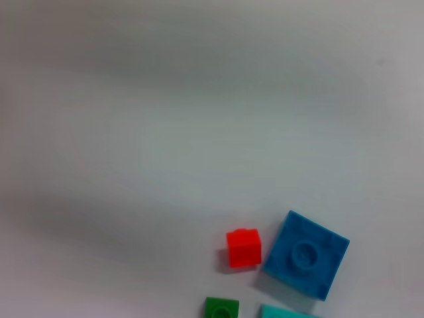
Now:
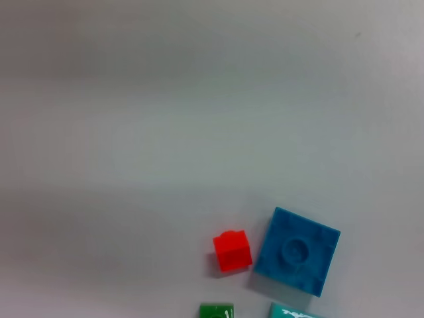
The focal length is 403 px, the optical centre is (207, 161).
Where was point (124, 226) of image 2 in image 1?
[140, 214]
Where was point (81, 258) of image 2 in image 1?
[95, 240]
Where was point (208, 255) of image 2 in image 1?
[219, 251]
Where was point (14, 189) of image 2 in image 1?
[39, 167]
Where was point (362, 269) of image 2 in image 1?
[367, 280]
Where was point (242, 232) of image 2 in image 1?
[255, 230]
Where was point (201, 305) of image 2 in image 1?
[207, 298]
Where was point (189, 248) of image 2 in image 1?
[200, 241]
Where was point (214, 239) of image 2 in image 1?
[228, 234]
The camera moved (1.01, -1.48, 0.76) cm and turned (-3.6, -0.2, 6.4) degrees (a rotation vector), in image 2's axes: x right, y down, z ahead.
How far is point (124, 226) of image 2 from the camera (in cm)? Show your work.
In image 1: (140, 214)
Lens distortion: small
With the camera's turn undone = (140, 214) rotated by (3.6, 0.2, -6.4) degrees = (147, 195)
Disparity in y = 195 - 226 = -31 px
Pixels from centre = 195 - 161 = 34 px
Depth = (focal length * move down - pixels from centre * move ahead) / disparity = (403 * (-1.48) - 34 * 0.76) / (-31) = (-596.44 - 25.84) / (-31) = -622.28 / (-31) = 20.1 cm
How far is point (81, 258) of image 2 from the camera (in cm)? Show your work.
In image 1: (95, 240)
Lens distortion: small
With the camera's turn undone = (95, 240) rotated by (3.6, 0.2, -6.4) degrees = (106, 226)
Disparity in y = 226 - 258 = -32 px
Pixels from centre = 226 - 161 = 65 px
Depth = (focal length * move down - pixels from centre * move ahead) / disparity = (403 * (-1.48) - 65 * 0.76) / (-32) = (-596.44 - 49.4) / (-32) = -645.84 / (-32) = 20.2 cm
